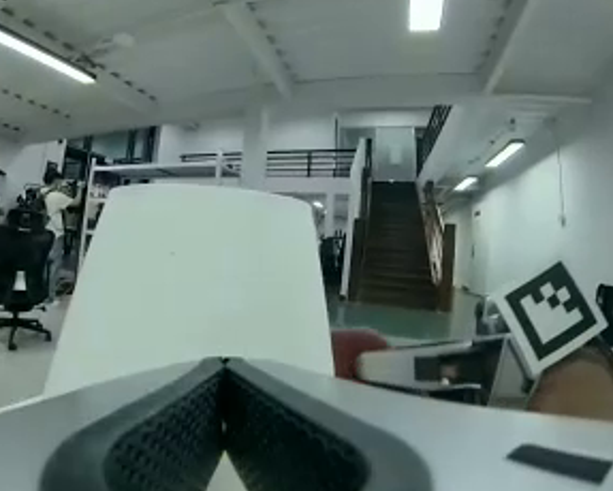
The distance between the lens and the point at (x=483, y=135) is 4227 millimeters.
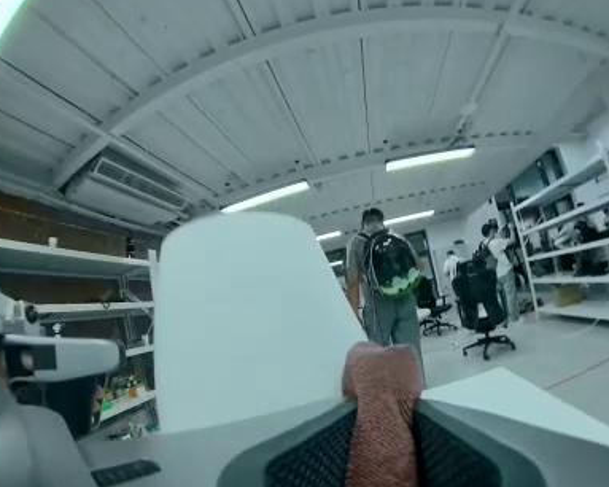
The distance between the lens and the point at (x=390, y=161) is 2746 millimeters.
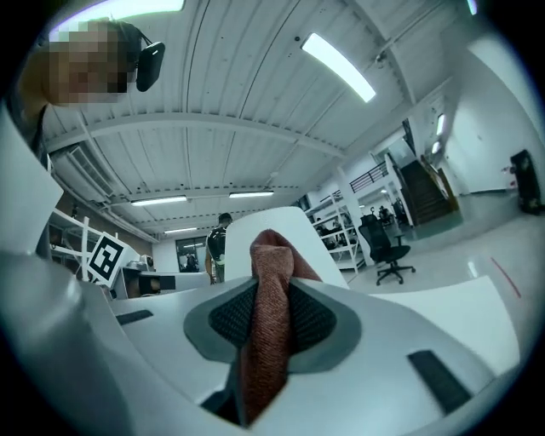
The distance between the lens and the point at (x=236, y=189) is 3396 millimeters.
